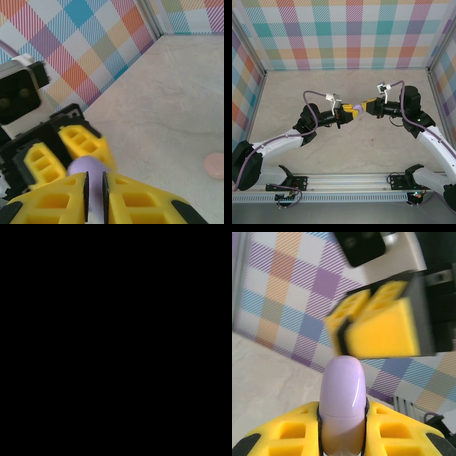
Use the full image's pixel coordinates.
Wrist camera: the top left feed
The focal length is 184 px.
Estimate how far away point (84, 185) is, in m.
0.075
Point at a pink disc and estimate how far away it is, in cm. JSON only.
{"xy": [220, 165], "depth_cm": 33.1}
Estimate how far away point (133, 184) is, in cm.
7.5
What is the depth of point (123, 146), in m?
0.521
